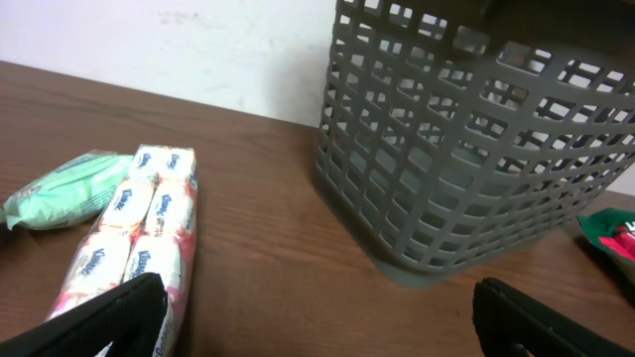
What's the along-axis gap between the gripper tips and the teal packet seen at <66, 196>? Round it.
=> 6 in
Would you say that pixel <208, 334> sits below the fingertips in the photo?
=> Yes
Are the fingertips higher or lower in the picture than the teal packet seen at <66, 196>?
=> Lower
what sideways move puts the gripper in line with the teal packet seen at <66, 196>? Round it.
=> Left: 8 in
